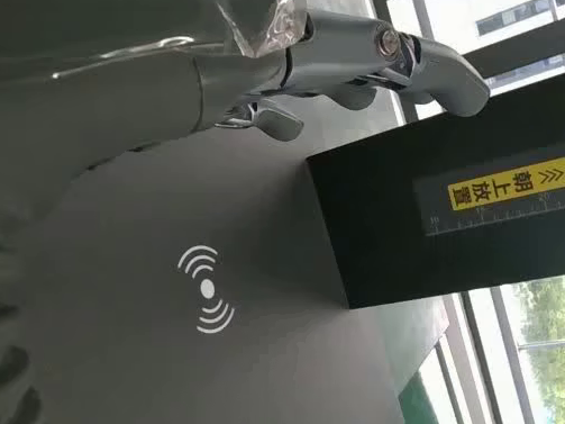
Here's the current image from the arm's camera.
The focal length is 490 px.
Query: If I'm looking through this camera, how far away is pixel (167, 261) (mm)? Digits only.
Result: 271
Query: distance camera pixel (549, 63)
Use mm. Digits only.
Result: 2334
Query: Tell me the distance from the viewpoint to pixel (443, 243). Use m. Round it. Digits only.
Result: 0.38
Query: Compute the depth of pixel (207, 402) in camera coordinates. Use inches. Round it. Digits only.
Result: 11
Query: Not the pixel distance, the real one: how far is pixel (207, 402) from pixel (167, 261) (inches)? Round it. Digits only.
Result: 3
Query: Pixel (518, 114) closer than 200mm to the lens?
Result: no
